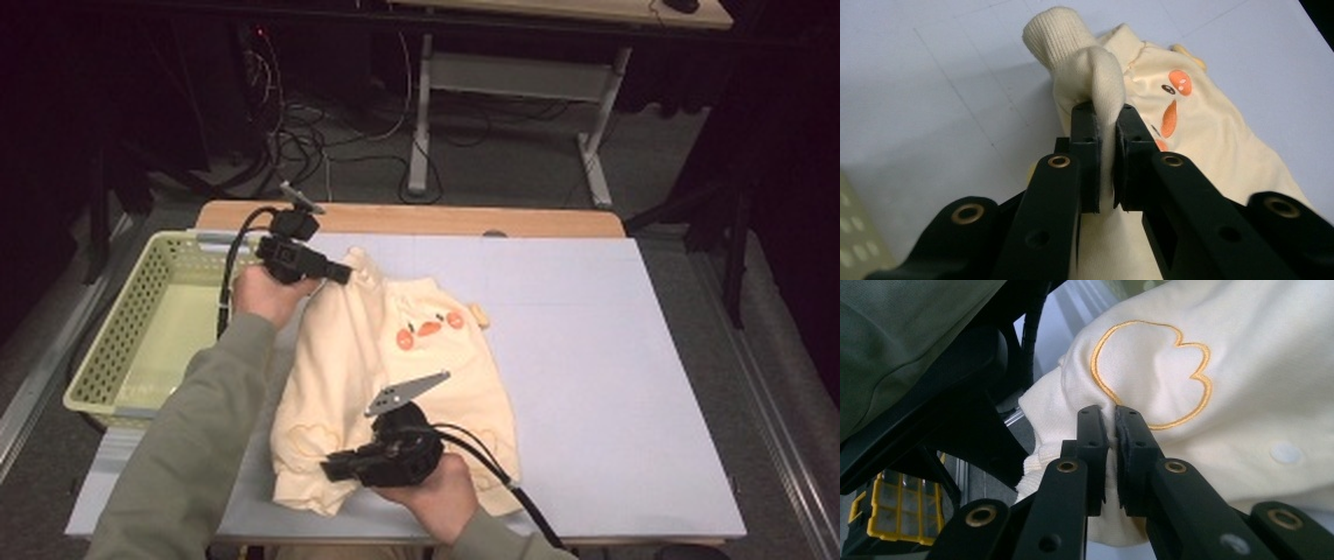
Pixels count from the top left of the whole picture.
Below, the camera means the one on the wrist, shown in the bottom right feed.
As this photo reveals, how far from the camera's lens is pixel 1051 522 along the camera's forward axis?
55 millimetres

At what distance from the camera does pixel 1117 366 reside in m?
0.136

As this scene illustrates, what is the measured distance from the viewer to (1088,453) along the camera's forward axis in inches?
3.26
